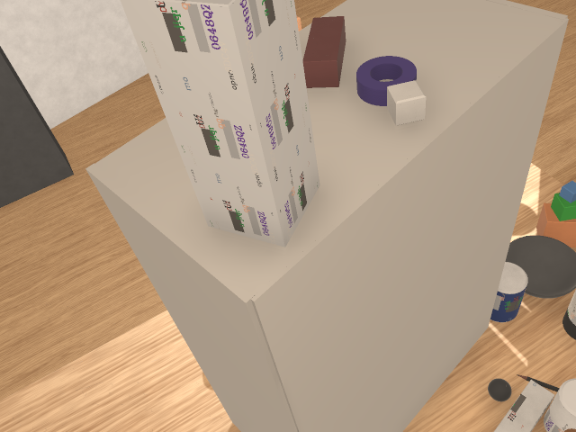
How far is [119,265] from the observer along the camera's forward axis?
236.1 cm

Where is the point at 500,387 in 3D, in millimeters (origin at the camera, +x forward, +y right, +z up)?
(929, 374, -301)

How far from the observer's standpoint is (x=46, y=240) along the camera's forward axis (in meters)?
2.54

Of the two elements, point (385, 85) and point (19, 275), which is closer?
point (385, 85)

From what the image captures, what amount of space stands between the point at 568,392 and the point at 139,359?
807 millimetres

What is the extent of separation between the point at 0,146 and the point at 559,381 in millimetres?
2544

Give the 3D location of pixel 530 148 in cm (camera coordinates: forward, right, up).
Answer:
(69.3, 31.8, 8.9)

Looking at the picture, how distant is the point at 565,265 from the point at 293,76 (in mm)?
957

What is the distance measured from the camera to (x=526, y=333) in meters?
1.03

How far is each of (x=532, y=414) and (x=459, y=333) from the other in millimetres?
183

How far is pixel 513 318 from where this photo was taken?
1.05 meters

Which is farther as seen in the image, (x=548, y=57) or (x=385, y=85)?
(x=548, y=57)

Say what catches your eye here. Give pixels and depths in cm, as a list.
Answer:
- ball [499,390]: 92.7 cm

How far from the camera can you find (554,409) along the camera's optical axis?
85.1 centimetres

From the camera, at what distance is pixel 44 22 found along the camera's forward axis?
285.8 cm

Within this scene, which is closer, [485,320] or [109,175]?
[109,175]

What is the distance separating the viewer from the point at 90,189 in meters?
2.74

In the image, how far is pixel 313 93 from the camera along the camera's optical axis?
548 mm
